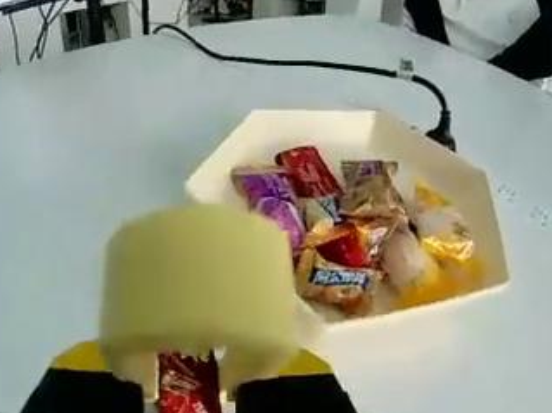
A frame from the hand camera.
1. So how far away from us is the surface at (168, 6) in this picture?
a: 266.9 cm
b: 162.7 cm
b
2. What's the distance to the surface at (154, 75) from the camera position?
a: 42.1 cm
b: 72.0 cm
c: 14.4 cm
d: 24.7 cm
a
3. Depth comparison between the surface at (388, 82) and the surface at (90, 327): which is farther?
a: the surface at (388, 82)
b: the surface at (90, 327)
a
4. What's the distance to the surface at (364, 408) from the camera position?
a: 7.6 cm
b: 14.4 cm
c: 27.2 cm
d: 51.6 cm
b
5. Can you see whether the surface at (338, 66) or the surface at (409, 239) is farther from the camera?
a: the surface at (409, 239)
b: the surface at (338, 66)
b
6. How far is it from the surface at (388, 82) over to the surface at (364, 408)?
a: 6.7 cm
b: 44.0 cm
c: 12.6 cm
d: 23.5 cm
b
